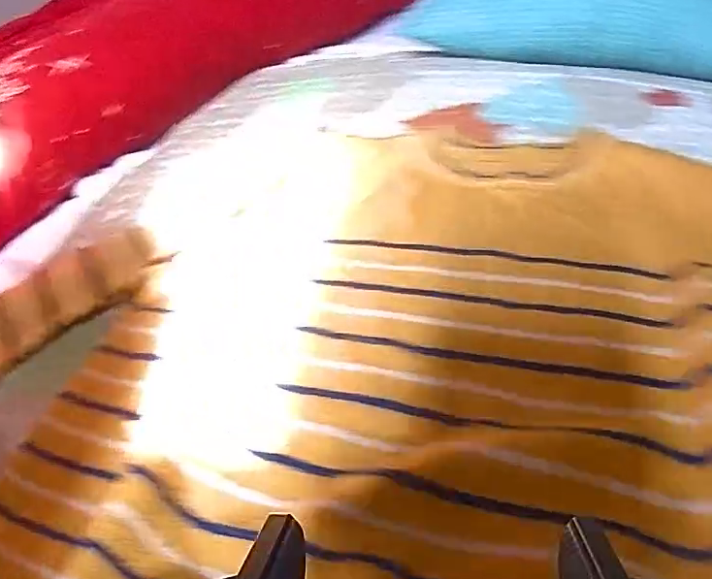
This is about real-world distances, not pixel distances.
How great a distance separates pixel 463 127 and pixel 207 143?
274 mm

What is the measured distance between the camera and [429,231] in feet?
1.199

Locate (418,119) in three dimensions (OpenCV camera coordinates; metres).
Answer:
(0.054, -0.156, 0.529)

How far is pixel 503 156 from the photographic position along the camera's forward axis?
423 mm

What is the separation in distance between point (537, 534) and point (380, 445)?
0.249 ft

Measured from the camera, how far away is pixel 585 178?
0.361 m

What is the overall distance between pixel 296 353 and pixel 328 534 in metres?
0.115

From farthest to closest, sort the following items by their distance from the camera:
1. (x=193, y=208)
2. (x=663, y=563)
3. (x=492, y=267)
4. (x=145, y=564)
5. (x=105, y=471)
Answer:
(x=193, y=208) → (x=492, y=267) → (x=105, y=471) → (x=145, y=564) → (x=663, y=563)

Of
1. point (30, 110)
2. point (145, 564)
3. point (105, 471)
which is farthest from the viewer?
point (30, 110)

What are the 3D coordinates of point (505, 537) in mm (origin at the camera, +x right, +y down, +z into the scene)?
(50, 83, 183)

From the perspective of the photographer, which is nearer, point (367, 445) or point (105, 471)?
point (367, 445)

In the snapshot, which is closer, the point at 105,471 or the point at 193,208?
the point at 105,471

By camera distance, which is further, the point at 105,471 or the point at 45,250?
the point at 45,250

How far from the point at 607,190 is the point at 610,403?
177 mm

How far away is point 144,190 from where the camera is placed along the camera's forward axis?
0.549 meters

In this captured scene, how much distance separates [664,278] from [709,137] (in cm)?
20.3

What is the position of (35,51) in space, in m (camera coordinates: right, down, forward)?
(-0.389, -0.294, 0.603)

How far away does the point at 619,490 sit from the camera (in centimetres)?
18.8

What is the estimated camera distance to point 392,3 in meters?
0.970

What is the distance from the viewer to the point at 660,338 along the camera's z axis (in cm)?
24.4

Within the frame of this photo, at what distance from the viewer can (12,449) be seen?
305mm

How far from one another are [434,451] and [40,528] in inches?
7.68

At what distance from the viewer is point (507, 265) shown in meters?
0.316
